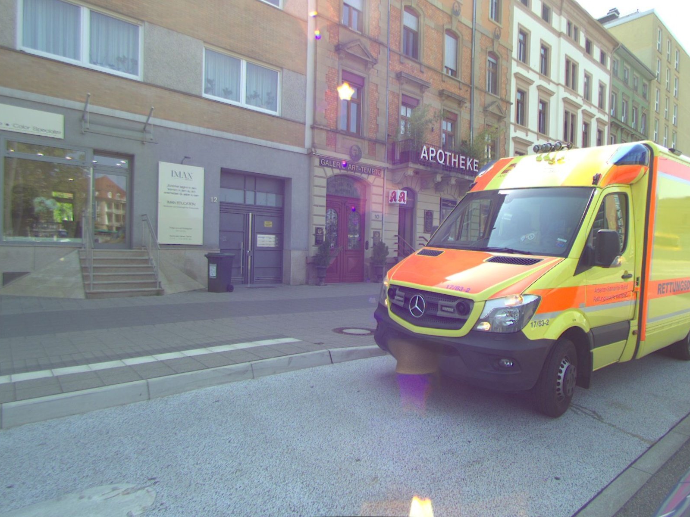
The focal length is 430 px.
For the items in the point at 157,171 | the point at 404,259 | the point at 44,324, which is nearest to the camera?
the point at 404,259

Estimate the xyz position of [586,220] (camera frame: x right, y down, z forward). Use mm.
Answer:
(2293, -350, 3976)

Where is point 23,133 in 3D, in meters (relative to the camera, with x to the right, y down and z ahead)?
(-7.47, -2.81, 10.21)

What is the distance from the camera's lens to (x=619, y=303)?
4.28 metres

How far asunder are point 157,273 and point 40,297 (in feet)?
7.89

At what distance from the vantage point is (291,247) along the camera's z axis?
1479 centimetres

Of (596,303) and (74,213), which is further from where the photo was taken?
(74,213)

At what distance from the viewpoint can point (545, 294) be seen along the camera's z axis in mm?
3563

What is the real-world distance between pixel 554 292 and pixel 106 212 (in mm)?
16551

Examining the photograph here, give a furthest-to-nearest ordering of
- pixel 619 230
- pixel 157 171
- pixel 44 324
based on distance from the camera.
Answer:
pixel 157 171 > pixel 44 324 > pixel 619 230

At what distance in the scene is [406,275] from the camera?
433cm

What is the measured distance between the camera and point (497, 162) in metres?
5.63

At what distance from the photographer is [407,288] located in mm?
4220

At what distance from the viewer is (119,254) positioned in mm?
11086

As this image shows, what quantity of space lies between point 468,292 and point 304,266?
11.7 meters

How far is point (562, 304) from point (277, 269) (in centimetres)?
1218

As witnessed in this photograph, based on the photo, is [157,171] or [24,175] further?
[24,175]

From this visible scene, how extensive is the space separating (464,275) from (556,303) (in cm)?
80

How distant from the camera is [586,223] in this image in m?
3.95

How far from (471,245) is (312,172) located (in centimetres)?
1130

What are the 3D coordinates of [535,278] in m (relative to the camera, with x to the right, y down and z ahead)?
(1.62, 0.16, 3.57)

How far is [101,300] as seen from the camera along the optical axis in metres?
9.22

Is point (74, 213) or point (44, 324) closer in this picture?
point (44, 324)
